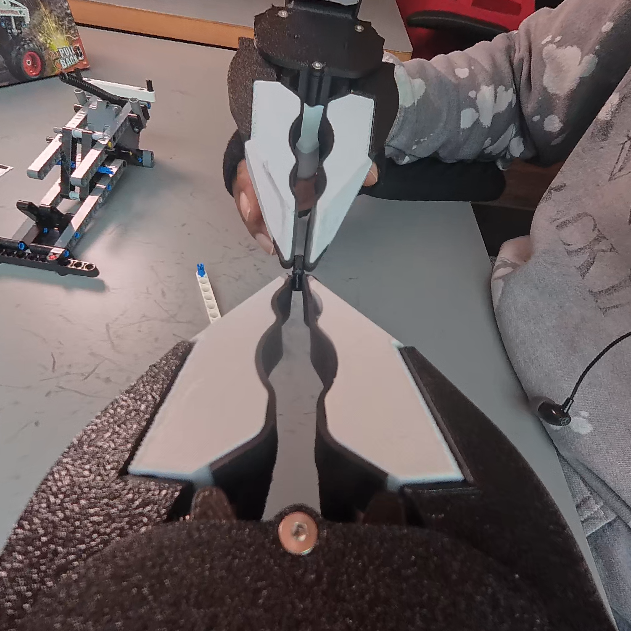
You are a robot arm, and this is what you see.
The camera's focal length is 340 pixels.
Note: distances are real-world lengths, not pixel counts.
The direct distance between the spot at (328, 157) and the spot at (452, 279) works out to 17 cm.
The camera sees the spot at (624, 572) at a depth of 18 cm.
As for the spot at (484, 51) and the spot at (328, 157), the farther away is the spot at (484, 51).
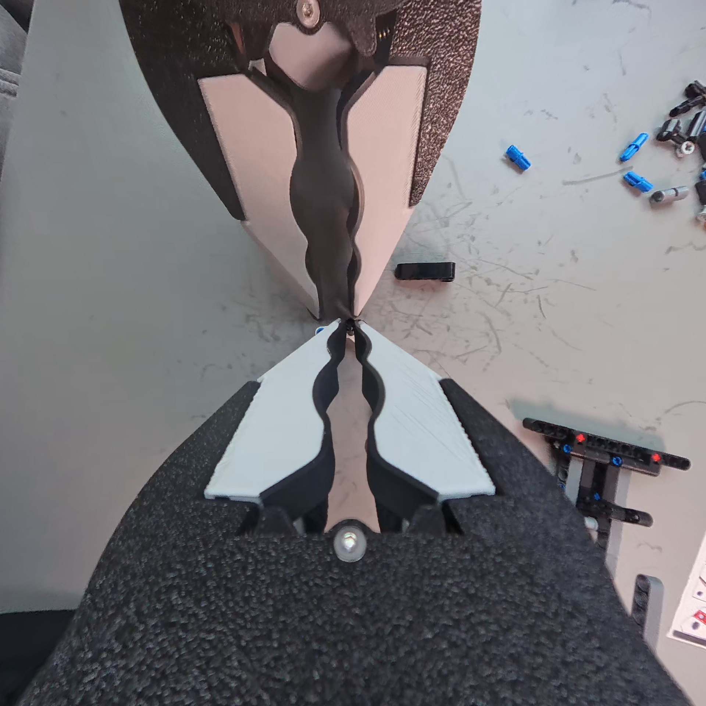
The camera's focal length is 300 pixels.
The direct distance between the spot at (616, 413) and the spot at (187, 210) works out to 28 cm.
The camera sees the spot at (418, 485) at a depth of 7 cm.
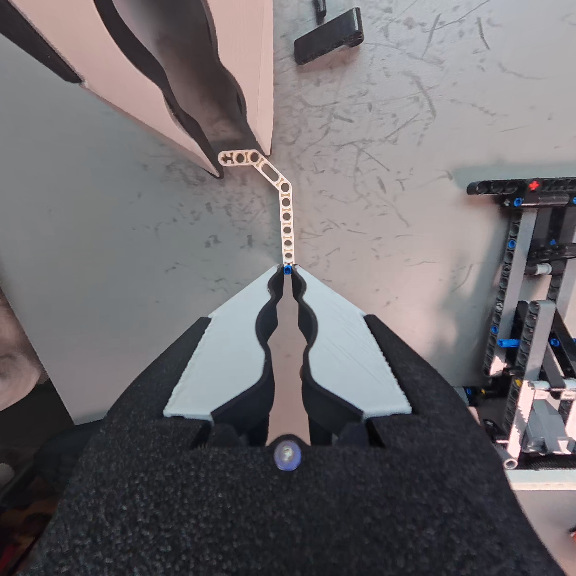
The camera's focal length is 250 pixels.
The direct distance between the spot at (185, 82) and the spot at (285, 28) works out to 6 cm.
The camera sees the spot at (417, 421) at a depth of 6 cm.
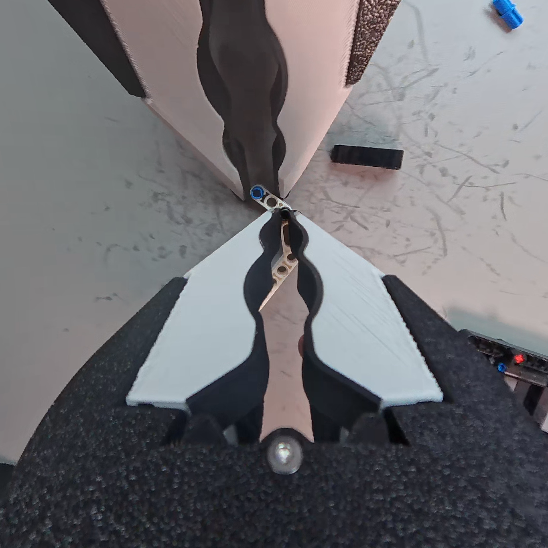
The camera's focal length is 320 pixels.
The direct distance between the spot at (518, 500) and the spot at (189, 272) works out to 9 cm.
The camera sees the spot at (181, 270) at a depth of 17 cm.
